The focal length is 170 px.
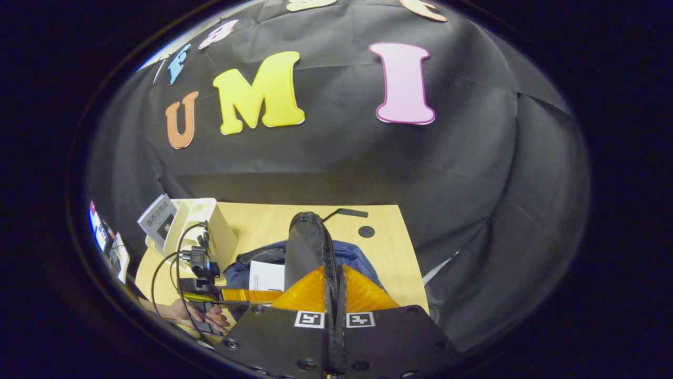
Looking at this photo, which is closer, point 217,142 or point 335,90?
point 335,90

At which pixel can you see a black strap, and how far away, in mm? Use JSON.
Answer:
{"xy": [345, 212], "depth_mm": 656}

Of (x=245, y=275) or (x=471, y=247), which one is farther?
(x=471, y=247)

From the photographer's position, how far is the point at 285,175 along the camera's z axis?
60.5 cm

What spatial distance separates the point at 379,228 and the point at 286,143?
450 millimetres

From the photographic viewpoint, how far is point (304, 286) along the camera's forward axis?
10.5 centimetres

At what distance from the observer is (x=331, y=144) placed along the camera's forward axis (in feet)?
1.663

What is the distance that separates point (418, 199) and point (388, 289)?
0.375 m

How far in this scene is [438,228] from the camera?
2.054ft

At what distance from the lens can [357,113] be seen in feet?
1.413

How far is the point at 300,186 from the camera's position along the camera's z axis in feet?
2.083

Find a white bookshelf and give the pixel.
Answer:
[202,228]

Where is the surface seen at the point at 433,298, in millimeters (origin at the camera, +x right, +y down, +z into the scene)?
(563, 590, 725)

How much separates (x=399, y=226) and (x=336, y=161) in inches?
12.86

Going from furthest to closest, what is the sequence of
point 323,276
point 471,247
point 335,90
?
point 471,247 → point 335,90 → point 323,276

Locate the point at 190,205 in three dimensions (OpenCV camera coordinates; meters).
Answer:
(-0.541, -0.004, 0.484)

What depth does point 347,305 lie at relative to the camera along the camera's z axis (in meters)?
0.084

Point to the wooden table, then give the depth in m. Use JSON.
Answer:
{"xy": [263, 223], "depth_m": 0.642}

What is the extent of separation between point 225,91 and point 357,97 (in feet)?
1.627

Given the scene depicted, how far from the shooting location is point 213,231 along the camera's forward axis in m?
0.432

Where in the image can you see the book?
(266,274)

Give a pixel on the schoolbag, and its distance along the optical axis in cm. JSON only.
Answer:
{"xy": [357, 258], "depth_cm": 43.5}
